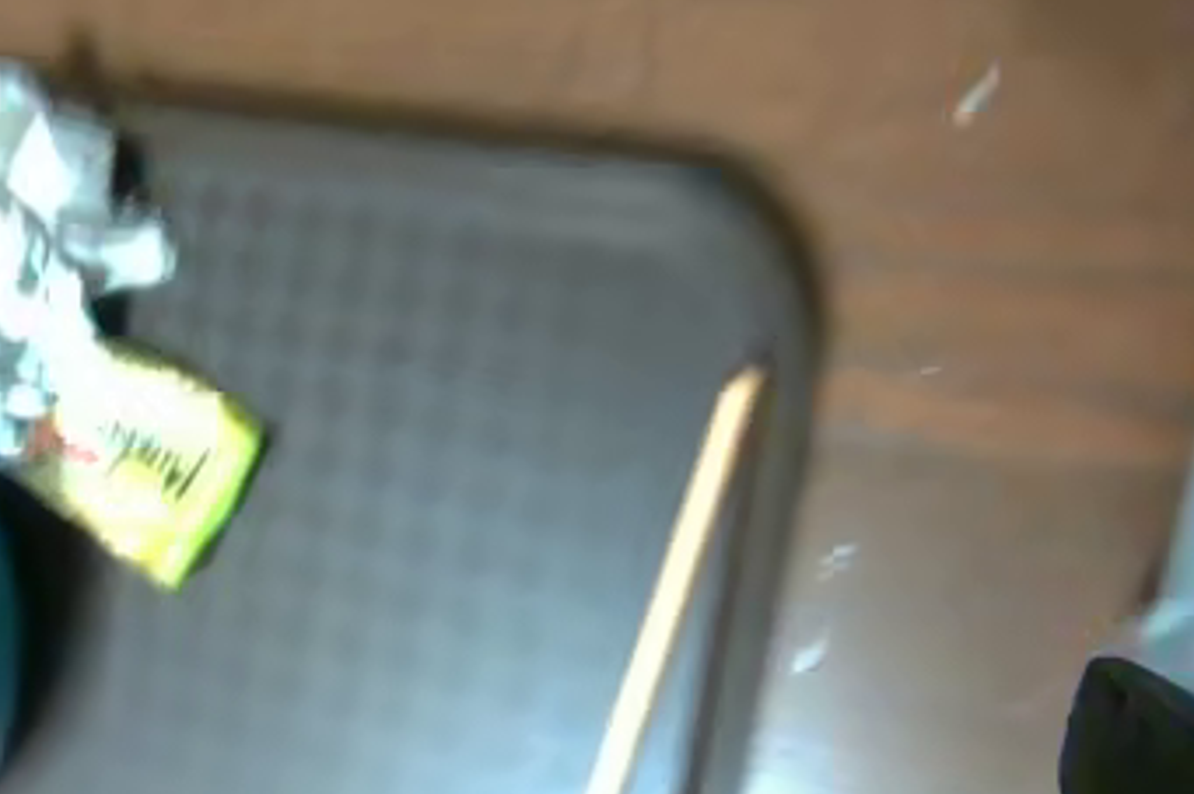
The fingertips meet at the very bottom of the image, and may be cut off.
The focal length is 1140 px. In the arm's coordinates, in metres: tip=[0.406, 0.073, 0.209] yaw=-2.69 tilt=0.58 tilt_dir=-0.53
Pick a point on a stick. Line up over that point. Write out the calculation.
Stick: at (733, 403)
Going straight down, the gripper lands at: (775, 511)
Gap right in the picture: about -0.011 m
Gap up in the picture: about 0.028 m
Picture right, in the arm's axes = (cos(yaw), sin(yaw)) = (cos(-2.69), sin(-2.69)) = (-0.900, -0.436)
Picture up, in the arm's axes = (-sin(yaw), cos(yaw)) = (0.436, -0.900)
Move = gap right * picture right + gap up * picture up = -0.011 * (-0.900, -0.436) + 0.028 * (0.436, -0.900) = (0.022, -0.020) m
Goal = tip + move = (0.406, 0.073) + (0.022, -0.020) = (0.428, 0.053) m
Length of the move = sqrt(0.022^2 + (-0.020)^2) = 0.030 m
Lined up before the move (within 0.02 m)? 0.030 >= 0.02, so no
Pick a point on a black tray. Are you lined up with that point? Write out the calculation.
Black tray: at (477, 302)
Going straight down, the gripper lands at: (775, 511)
Gap right in the picture: about -0.084 m
Gap up in the picture: about 0.058 m
Picture right, in the arm's axes = (cos(yaw), sin(yaw)) = (cos(-2.69), sin(-2.69)) = (-0.900, -0.436)
Picture up, in the arm's axes = (-sin(yaw), cos(yaw)) = (0.436, -0.900)
Move = gap right * picture right + gap up * picture up = -0.084 * (-0.900, -0.436) + 0.058 * (0.436, -0.900) = (0.101, -0.016) m
Goal = tip + move = (0.406, 0.073) + (0.101, -0.016) = (0.507, 0.057) m
Length of the move = sqrt(0.101^2 + (-0.016)^2) = 0.102 m
Lined up (within 0.02 m)? 0.102 >= 0.02, so no
